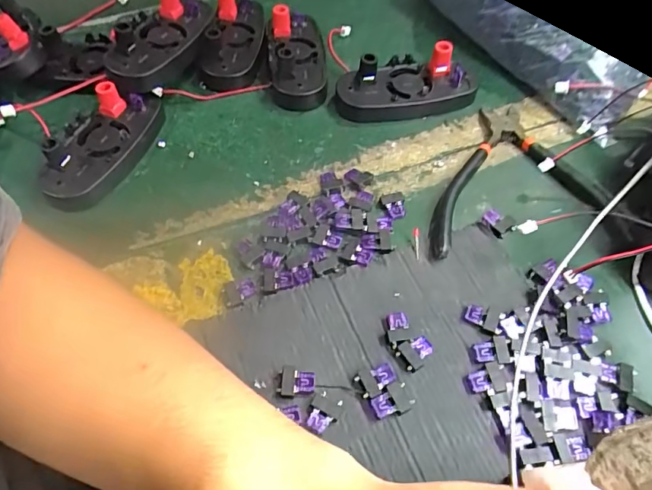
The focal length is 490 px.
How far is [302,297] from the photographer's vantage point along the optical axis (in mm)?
298

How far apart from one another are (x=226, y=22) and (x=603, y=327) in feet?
1.281

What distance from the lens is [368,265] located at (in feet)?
1.012

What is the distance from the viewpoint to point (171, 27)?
15.88 inches

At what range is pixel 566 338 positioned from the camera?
0.274 m

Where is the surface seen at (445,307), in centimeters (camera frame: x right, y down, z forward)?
(7.2, 3.7, 29.4)

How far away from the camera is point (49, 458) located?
21.5 centimetres

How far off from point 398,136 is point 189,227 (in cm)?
17.5

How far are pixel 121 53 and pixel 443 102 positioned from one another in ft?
0.833

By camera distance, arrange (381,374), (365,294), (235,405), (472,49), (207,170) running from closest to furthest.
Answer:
(235,405)
(381,374)
(365,294)
(207,170)
(472,49)

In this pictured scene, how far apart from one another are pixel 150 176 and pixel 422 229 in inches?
8.00

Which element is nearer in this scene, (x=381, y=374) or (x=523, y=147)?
(x=381, y=374)

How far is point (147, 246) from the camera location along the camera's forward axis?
1.066 feet

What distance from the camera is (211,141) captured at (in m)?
0.373

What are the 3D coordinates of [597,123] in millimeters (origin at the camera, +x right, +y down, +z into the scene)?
(203, -91, 364)

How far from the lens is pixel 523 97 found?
402 millimetres

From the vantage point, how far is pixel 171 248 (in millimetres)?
322

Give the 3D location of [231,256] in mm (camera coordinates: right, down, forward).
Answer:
(-61, 7, 316)

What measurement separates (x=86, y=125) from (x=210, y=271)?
0.160 meters

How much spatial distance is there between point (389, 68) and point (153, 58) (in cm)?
18.9

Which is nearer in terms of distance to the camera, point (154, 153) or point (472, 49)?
point (154, 153)

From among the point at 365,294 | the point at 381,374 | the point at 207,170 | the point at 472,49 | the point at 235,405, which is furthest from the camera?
the point at 472,49

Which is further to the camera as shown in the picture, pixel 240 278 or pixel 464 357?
pixel 240 278
